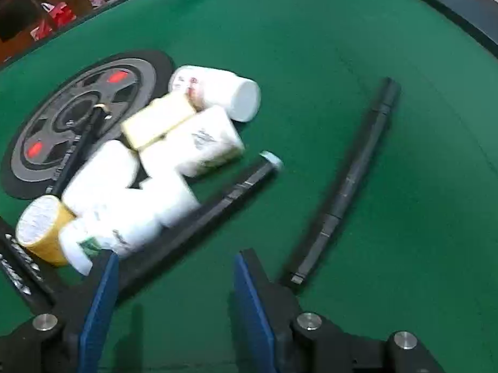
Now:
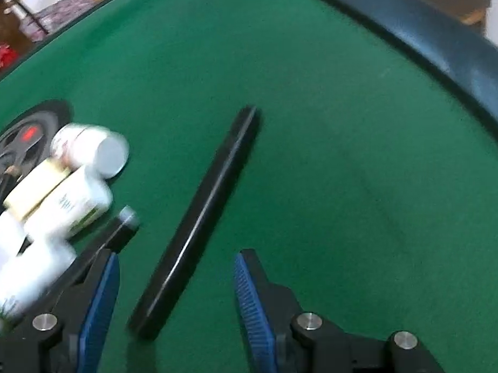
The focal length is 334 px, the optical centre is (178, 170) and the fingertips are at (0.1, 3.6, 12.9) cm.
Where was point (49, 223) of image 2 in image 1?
[176, 156]
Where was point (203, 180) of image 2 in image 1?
[354, 137]
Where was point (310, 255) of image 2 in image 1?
[454, 222]
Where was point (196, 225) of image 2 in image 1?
[355, 176]
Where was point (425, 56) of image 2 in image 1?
out of view
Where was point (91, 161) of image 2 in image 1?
[228, 102]
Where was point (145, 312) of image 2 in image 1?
[305, 258]
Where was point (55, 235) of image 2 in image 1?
[182, 171]
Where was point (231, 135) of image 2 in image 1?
[376, 99]
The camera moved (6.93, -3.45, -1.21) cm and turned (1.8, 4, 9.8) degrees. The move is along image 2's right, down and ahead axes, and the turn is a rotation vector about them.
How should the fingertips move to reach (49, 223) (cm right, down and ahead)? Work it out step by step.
In image 1: (176, 156)
Lens distortion: too large to triangulate
Depth ≈ 20.6 cm
Right of the camera ≈ -8.5 cm
Down from the camera ≈ 3.5 cm
From the fingertips = (right, down, depth) − fingertips = (-8.5, 3.5, 20.6) − (0.1, 3.6, 12.9) = (-8.6, -0.1, 7.7) cm
Is that point where the fingertips would close? no
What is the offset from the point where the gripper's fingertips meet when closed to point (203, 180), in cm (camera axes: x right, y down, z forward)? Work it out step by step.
In image 1: (354, 137)
Lens distortion: too large to triangulate
Depth ≈ 18.2 cm
Right of the camera = (x − centre x) × depth ÷ focal length = (203 − 178) × 18.2 ÷ 334 = 1.4 cm
Down from the camera = (y − centre y) × depth ÷ focal length = (180 − 170) × 18.2 ÷ 334 = 0.5 cm
From the fingertips = (right, down, depth) − fingertips = (1.4, 0.5, 18.2) − (0.1, 3.6, 12.9) = (1.3, -3.1, 5.3) cm
Is that point where the fingertips would close? no
